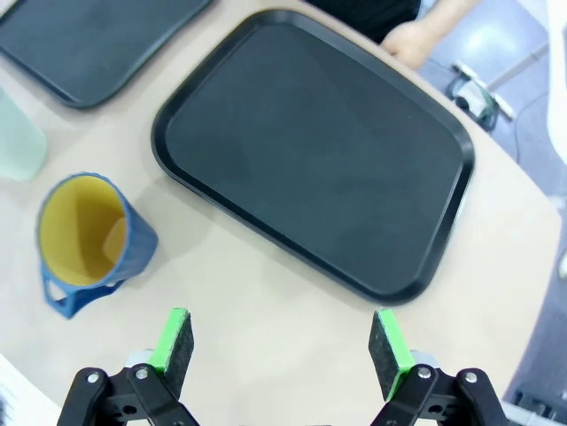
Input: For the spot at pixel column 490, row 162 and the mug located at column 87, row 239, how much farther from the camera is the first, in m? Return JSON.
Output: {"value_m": 0.139}
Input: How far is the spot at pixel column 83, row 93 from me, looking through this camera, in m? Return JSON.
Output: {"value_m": 0.305}
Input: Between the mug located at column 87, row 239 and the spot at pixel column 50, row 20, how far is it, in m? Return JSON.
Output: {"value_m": 0.358}
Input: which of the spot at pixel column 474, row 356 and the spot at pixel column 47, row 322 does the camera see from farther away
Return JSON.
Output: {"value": "spot at pixel column 474, row 356"}
